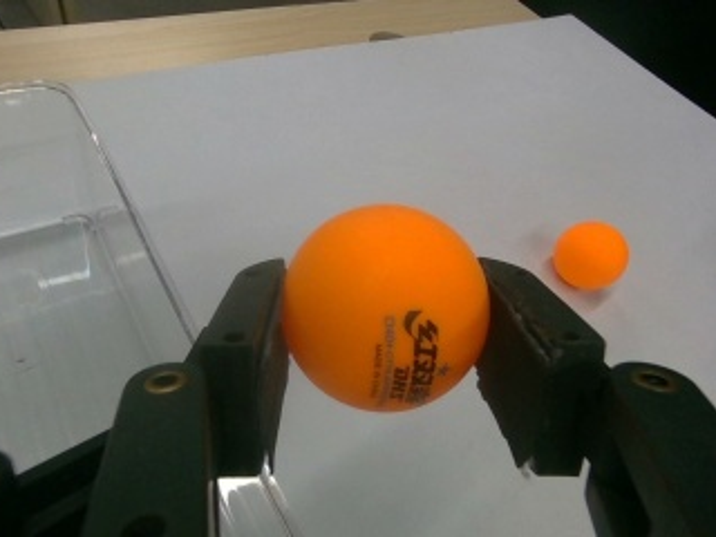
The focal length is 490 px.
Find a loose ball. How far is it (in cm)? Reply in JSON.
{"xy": [591, 256], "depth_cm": 27.2}
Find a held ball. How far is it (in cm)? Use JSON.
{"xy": [381, 305], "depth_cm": 7.1}
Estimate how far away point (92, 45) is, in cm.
36.6
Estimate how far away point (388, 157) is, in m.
0.330
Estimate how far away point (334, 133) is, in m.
0.332
